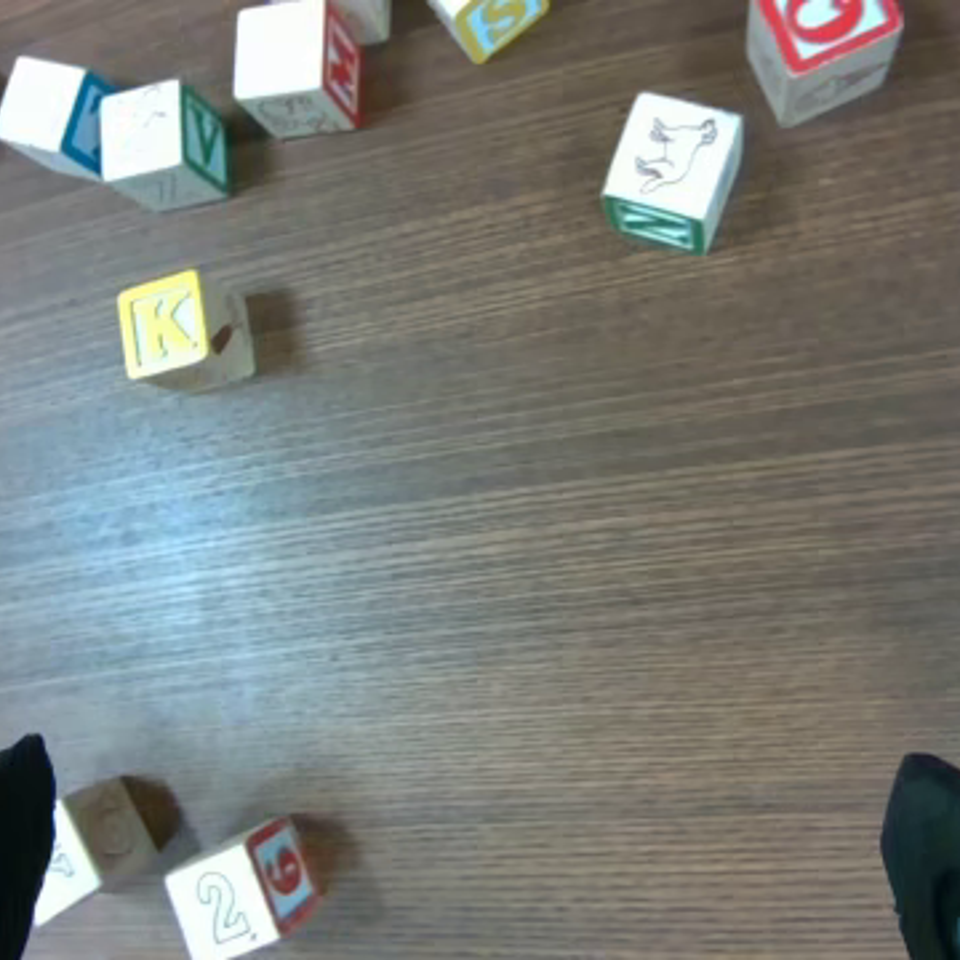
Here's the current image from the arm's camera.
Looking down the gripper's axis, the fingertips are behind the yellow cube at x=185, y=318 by 19 centimeters.
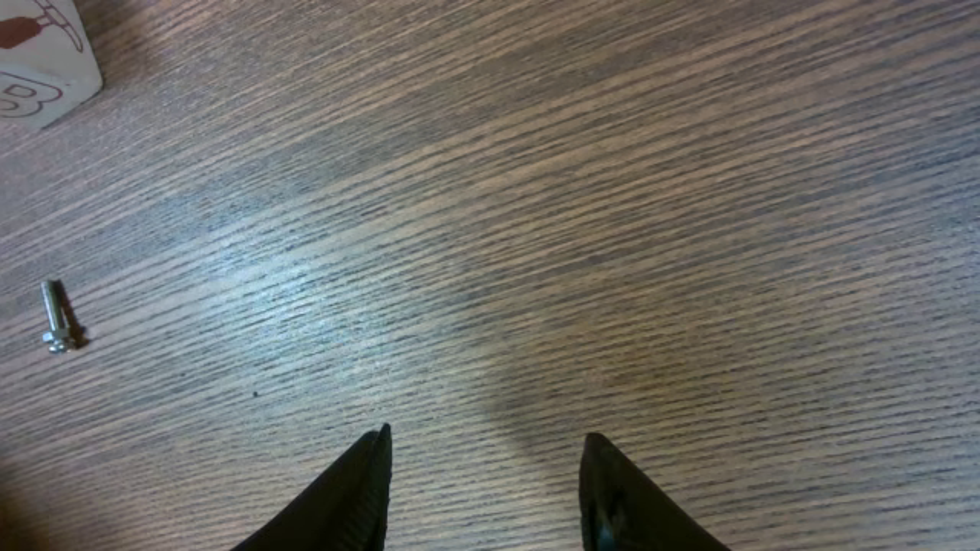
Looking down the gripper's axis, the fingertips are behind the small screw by 6 centimeters.
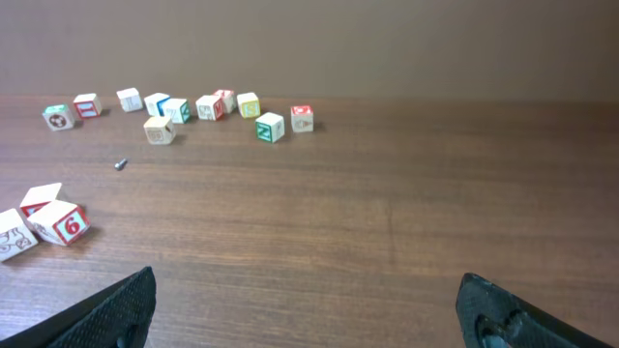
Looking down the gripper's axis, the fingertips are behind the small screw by 30 centimeters.
